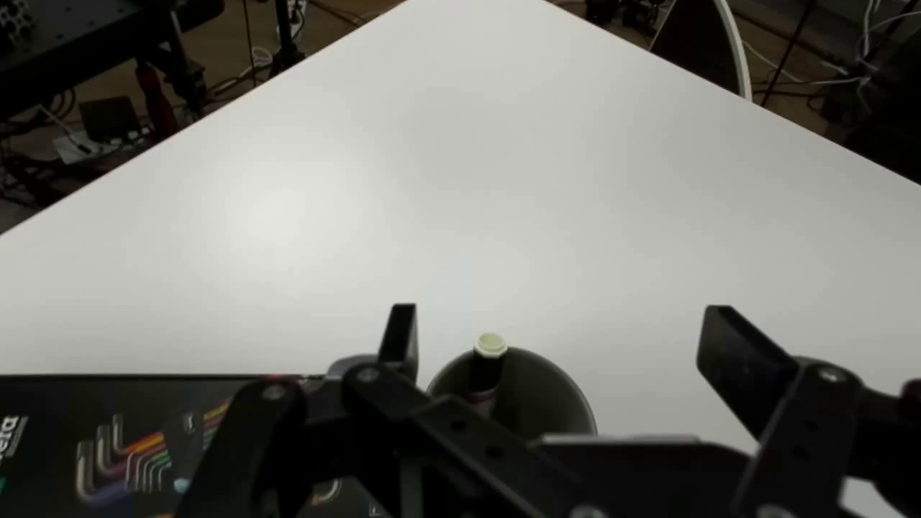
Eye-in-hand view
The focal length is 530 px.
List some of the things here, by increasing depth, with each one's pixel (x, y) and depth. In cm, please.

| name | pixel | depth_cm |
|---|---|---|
| dark gray cup | [535, 398] | 27.2 |
| white power strip | [69, 153] | 127.6 |

